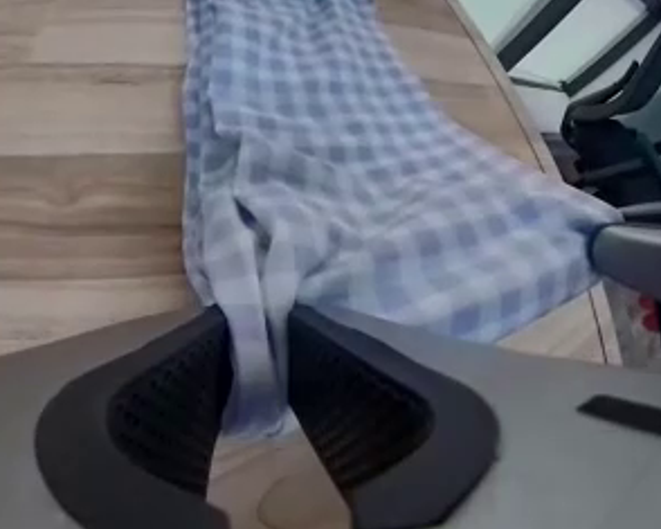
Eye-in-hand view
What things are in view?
A checkered cloth, a wood-grain surface, a gripper with two dark fingers, another grey tool at the right, and some dark equipment in the background.

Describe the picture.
A gripper with dark ridged fingers pinches a blue and white checkered cloth on a wood-grain surface, while another grey tool holds or touches the cloth's right corner.

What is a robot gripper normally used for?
It is used for grasping, holding and moving objects.

Tell me if the surface at (545, 109) is nearer to the camera than 140 centimeters. Answer yes or no.
no

